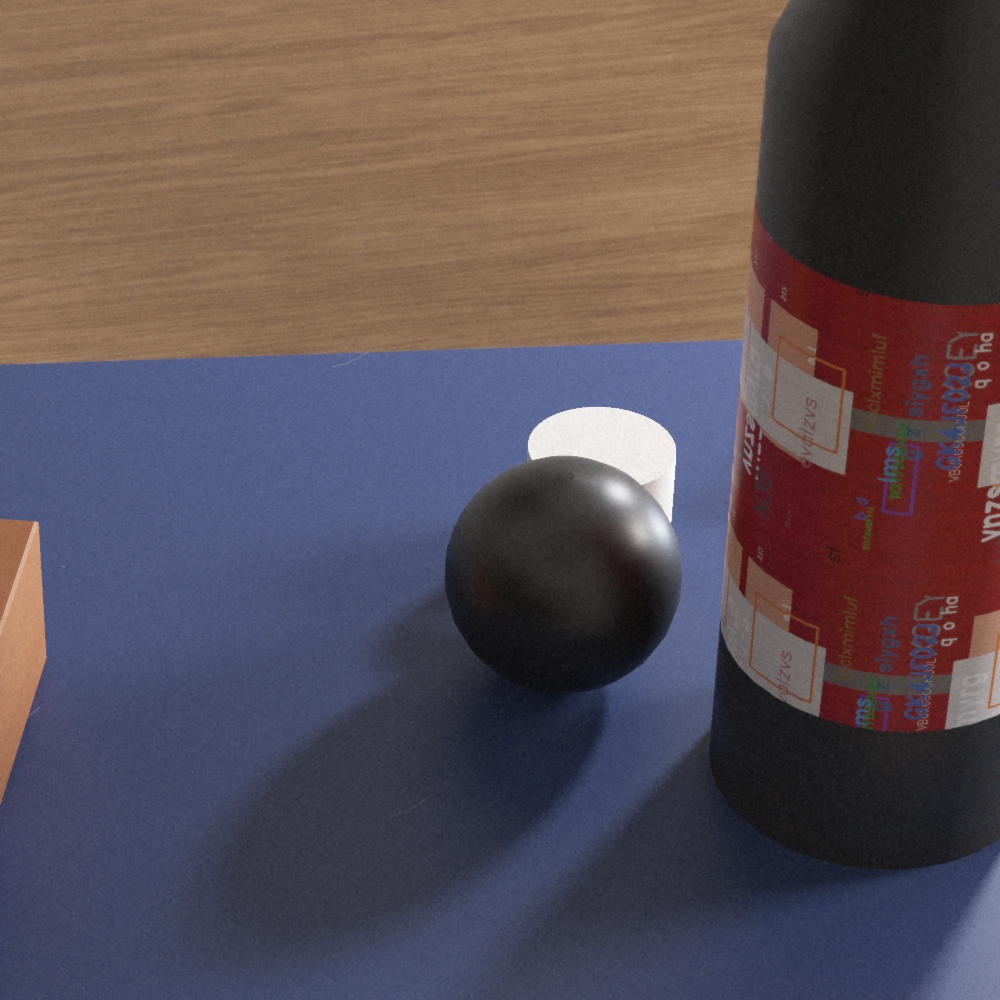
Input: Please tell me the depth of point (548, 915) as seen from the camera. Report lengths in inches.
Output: 29.9 inches
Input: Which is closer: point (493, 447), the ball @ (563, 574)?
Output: the ball @ (563, 574)
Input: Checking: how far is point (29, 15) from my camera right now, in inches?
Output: 164.9 inches
